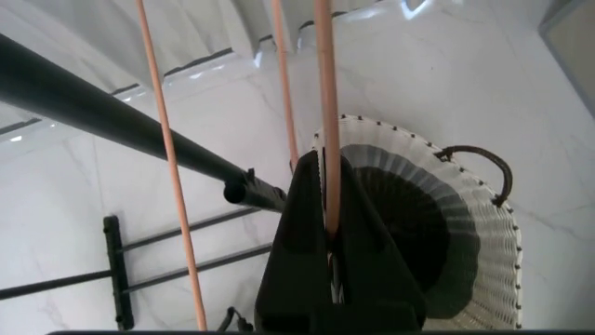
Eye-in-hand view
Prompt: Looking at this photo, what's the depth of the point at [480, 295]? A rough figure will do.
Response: In this image, the depth of the point at [480, 295] is roughly 623 mm.

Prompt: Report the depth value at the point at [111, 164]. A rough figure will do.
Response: From the look of it, the point at [111, 164] is 1173 mm from the camera.

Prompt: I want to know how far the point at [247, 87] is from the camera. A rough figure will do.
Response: The picture puts the point at [247, 87] at a depth of 1154 mm.

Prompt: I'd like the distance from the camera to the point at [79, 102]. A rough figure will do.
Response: Along the camera's viewing axis, the point at [79, 102] is 130 mm out.

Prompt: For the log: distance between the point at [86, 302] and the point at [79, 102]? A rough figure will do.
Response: distance from the point at [86, 302] to the point at [79, 102] is roughly 1275 mm

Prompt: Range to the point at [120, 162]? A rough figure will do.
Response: The camera sees the point at [120, 162] at a depth of 1169 mm.

